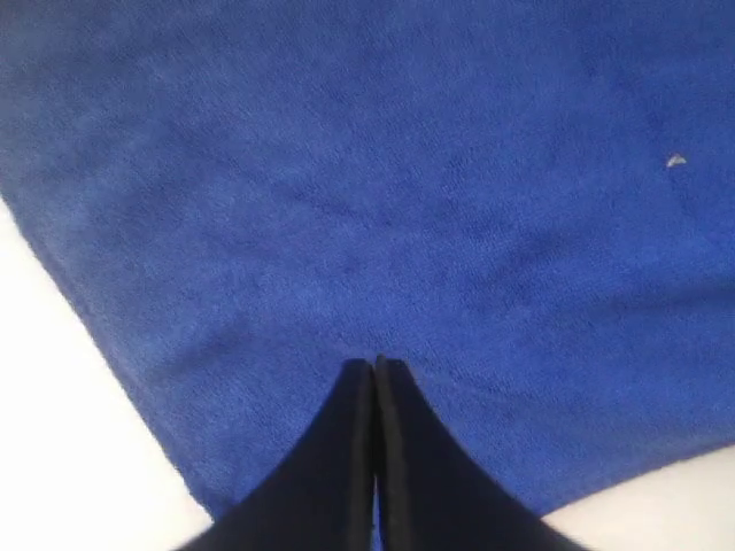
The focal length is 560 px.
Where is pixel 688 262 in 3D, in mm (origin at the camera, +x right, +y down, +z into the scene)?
(102, 4, 179)

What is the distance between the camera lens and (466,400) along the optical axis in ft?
0.638

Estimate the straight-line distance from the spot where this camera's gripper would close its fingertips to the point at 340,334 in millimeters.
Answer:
79

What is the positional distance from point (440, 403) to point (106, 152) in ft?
0.483

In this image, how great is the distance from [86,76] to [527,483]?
208 mm

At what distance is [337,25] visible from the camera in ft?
0.614

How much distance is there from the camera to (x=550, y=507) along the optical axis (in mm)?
193

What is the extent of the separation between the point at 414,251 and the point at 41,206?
13.6cm

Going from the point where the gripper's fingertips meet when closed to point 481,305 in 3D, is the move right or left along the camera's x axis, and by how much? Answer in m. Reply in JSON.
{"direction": "right", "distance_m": 0.038}

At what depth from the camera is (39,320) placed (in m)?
0.214

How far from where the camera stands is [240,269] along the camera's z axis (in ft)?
0.663

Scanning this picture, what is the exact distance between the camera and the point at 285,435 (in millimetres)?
202

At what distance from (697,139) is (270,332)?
0.153 meters

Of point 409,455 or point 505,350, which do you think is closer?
point 409,455

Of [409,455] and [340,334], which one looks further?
[340,334]

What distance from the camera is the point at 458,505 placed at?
68 millimetres

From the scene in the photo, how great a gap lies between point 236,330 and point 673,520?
0.163m

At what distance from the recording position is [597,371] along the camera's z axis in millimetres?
186

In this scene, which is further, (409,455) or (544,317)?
(544,317)

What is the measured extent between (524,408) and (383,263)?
0.068 m

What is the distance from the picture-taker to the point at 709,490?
18.9cm

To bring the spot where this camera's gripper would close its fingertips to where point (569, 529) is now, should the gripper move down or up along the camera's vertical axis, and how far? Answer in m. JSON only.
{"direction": "down", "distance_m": 0.065}

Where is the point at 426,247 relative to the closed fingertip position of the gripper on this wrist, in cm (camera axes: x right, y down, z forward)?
(1.9, -3.3, 7.2)

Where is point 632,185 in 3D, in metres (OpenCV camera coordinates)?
(0.085, -0.021, 0.181)

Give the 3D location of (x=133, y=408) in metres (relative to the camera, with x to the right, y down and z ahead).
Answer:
(-0.087, 0.060, 0.215)
